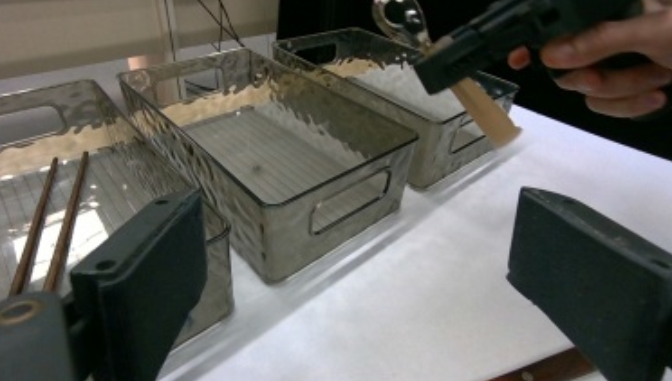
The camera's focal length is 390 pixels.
In terms of distance to the camera, between the spot at (360, 295) and the shiny bowl at (398, 9) the larger belongs to the spot at (360, 295).
In terms of distance to the camera, between the spot at (622, 203) and the spot at (530, 248) the larger belongs to the spot at (622, 203).
In terms of distance to the camera, between the spot at (481, 318) and the spot at (622, 69) the larger belongs to the spot at (481, 318).
The spot at (622, 69) and the shiny bowl at (398, 9) sit about 13.5cm from each other.
The estimated depth of the spot at (226, 268) from the camera is 23.3cm.
The estimated distance from the spot at (530, 248) to the spot at (615, 112) is 21.3cm.
